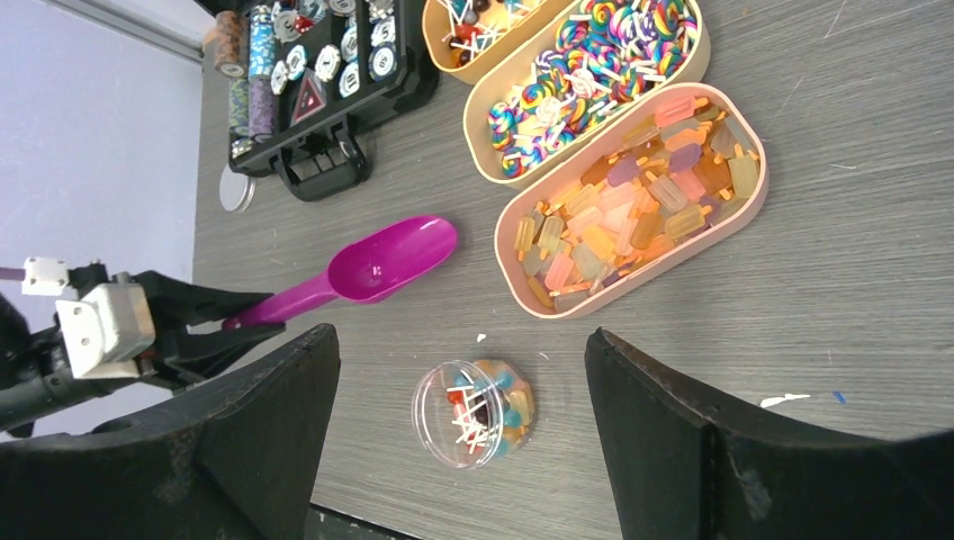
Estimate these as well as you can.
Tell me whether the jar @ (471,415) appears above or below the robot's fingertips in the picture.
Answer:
below
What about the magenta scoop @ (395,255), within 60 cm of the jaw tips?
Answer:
yep
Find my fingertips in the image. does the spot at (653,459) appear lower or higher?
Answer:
lower
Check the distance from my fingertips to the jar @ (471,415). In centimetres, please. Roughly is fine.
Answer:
28 cm
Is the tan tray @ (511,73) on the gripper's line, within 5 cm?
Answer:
nope
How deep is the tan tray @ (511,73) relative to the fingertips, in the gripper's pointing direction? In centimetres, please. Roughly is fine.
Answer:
31 cm
